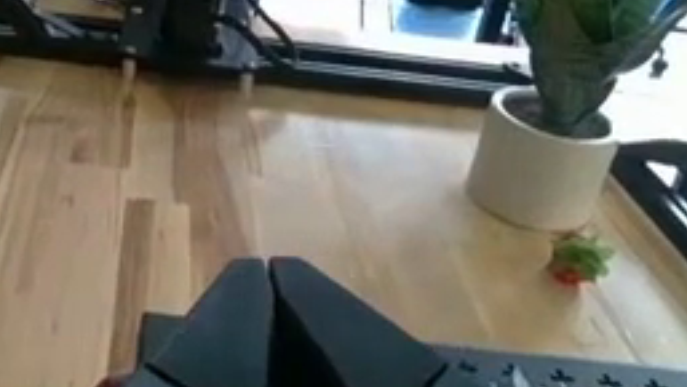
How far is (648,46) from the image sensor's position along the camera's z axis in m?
0.62

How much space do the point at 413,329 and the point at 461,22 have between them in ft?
10.86

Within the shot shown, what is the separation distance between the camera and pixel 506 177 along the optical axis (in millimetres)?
657

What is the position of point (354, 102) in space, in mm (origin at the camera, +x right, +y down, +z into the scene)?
(7, -84, 799)

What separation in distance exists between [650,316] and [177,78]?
42.3cm

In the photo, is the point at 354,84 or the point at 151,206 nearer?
the point at 151,206

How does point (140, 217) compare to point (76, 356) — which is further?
point (140, 217)

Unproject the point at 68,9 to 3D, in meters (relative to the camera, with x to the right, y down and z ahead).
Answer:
(-0.275, -0.185, 0.825)

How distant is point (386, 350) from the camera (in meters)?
0.08

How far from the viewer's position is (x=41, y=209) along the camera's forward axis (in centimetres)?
54.7

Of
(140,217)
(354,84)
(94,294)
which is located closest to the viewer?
(94,294)

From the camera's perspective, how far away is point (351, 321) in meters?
0.09

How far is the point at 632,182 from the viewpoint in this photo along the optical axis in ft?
2.47

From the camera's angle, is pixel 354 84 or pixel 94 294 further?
pixel 354 84

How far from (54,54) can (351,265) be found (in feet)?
1.18

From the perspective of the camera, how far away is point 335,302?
91 millimetres

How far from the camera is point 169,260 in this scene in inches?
20.94

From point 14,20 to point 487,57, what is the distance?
48.1cm

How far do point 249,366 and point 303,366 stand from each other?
0.01 meters

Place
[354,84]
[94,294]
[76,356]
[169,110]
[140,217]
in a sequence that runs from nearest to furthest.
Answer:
[76,356] < [94,294] < [140,217] < [169,110] < [354,84]

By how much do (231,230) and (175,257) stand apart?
0.05 metres

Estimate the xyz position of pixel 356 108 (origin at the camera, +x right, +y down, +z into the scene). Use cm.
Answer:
(0.9, -7.8, 79.5)

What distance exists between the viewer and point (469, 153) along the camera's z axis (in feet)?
2.49
